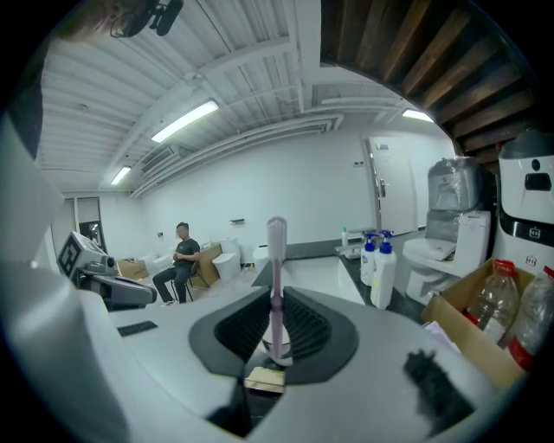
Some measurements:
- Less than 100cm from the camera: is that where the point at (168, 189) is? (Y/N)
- N
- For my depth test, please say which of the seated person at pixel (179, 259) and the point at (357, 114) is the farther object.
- The point at (357, 114), it's more distant.
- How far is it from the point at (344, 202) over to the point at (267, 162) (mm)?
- Around 1747mm.
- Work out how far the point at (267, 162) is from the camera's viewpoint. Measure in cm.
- I'd say 249.1cm.
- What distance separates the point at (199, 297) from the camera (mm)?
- 1736mm from the camera.
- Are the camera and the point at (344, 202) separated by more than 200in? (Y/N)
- N
